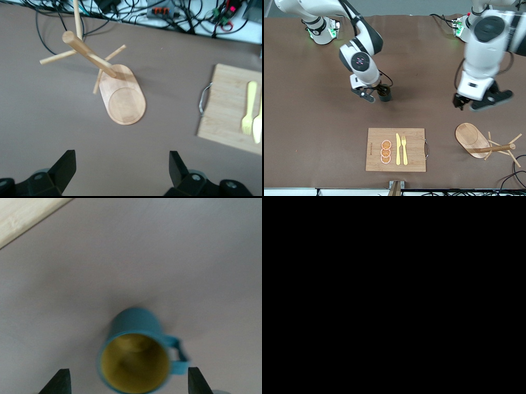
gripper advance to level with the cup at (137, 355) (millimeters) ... 127
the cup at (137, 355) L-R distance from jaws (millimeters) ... 4 to the right
